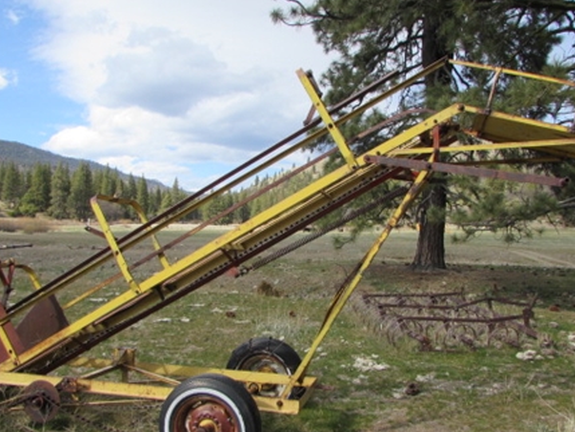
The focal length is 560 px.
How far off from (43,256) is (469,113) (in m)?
29.5

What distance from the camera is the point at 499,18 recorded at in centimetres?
1229

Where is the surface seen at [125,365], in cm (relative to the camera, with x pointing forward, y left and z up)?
(626, 180, -166)

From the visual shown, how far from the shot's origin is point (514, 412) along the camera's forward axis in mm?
5757

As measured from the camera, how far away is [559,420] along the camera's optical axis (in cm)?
545

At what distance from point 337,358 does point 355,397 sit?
5.76 feet

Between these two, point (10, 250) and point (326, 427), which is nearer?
point (326, 427)

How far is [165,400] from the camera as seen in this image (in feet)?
15.8

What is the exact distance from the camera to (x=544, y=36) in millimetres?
13001

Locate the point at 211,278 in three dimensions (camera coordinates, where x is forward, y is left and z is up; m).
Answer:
(5.35, 0.72, -0.59)

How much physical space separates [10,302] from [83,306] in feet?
7.93

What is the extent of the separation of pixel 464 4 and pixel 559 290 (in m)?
9.79

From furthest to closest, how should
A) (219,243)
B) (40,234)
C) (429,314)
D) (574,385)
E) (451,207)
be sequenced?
(40,234), (451,207), (429,314), (574,385), (219,243)

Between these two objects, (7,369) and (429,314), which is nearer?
(7,369)

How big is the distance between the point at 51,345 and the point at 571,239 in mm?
70224

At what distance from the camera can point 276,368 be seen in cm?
640

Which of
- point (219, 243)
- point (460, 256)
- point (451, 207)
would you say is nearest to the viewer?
point (219, 243)

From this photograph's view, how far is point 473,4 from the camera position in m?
11.2

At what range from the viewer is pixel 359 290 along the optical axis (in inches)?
609

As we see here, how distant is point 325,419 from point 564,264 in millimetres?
28108

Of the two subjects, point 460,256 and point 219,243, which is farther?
point 460,256

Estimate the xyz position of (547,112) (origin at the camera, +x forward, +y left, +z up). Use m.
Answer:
(9.94, -4.68, 1.87)

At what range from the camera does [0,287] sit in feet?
59.9
